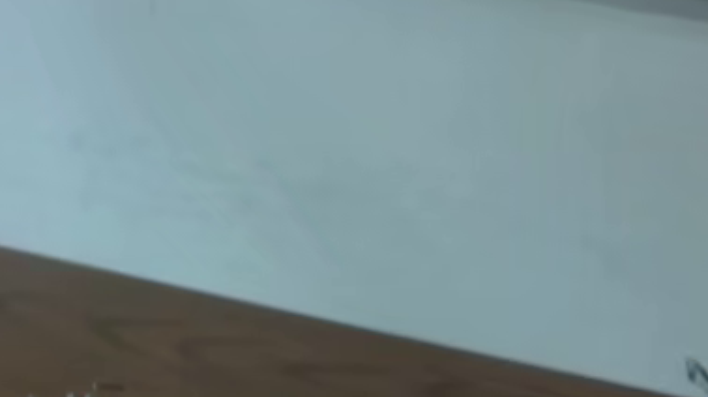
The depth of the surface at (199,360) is 558 millimeters.
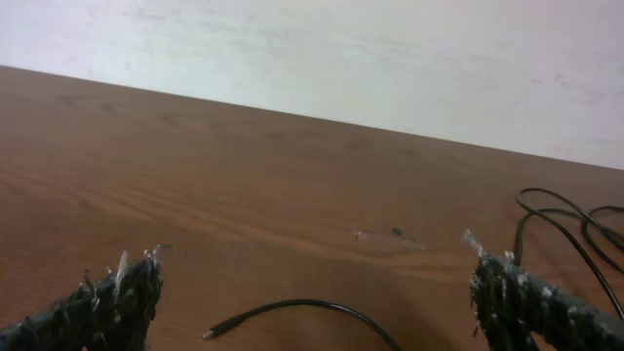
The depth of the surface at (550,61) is 499 millimeters.
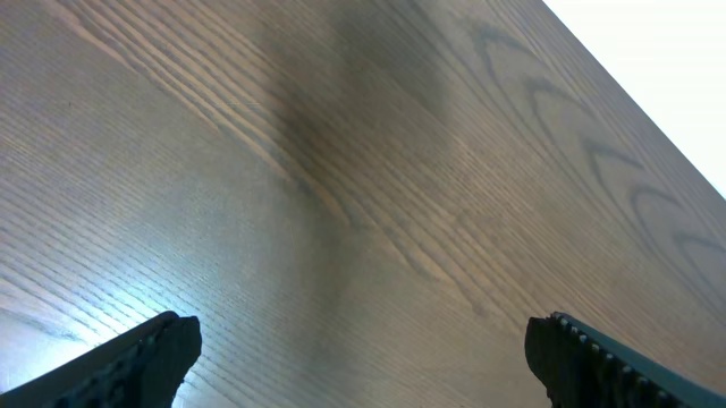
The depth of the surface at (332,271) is 336 millimeters.
